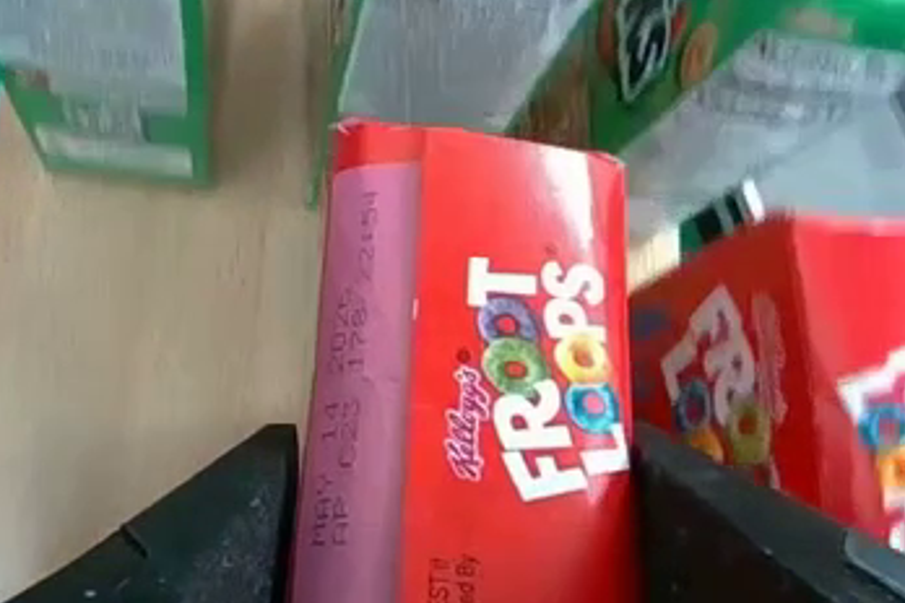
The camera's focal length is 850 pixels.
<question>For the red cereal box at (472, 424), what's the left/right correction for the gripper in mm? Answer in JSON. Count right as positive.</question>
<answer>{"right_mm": -2}</answer>
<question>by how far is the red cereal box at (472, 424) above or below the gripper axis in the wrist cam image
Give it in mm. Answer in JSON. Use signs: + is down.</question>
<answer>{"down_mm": -14}</answer>
